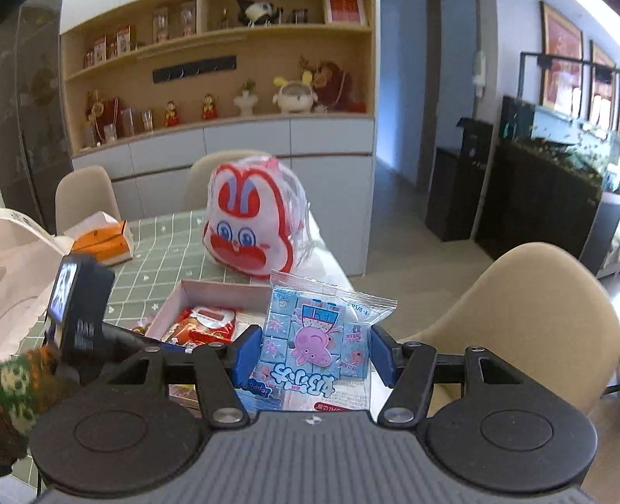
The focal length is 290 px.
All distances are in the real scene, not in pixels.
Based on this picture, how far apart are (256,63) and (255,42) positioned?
0.417ft

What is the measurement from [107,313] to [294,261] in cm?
37.6

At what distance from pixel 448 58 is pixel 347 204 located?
2.142 meters

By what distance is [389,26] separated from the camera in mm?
2140

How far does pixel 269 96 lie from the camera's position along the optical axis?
1.418m

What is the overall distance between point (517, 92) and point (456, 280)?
1.587 m

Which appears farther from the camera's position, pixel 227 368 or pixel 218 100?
pixel 218 100

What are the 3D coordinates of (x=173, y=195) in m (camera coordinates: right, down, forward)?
(-0.738, -0.350, 1.375)

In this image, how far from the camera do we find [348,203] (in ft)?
5.163

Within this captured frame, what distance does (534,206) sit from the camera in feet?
4.872

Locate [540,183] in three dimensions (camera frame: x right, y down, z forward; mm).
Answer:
(1466, -506, 1392)

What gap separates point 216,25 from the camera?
3.560 feet

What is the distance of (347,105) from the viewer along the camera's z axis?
4.687ft

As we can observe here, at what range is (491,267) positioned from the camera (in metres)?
0.555

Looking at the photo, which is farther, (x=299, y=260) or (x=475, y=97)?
(x=475, y=97)

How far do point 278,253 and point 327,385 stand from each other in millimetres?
376

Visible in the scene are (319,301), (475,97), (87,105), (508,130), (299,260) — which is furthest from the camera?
(475,97)

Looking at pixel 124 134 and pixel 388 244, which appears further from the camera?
pixel 388 244

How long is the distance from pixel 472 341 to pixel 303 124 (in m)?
1.194

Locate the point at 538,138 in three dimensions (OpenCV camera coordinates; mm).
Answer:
(1600, -875, 1445)

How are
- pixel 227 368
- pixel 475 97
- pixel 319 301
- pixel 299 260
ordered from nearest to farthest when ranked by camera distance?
1. pixel 227 368
2. pixel 319 301
3. pixel 299 260
4. pixel 475 97

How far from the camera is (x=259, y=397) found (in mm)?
117

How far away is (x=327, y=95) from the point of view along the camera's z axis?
4.699ft
